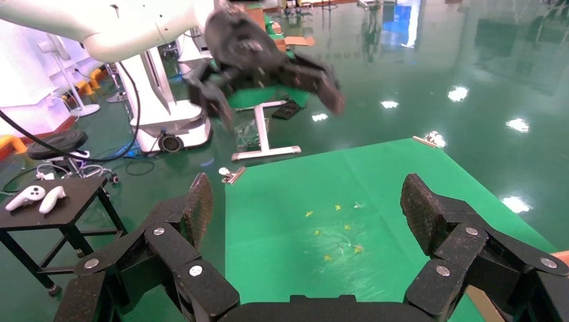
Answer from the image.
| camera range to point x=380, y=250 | 0.555 metres. |
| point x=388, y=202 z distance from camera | 0.665 metres. |
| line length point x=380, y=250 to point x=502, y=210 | 0.288 metres. |
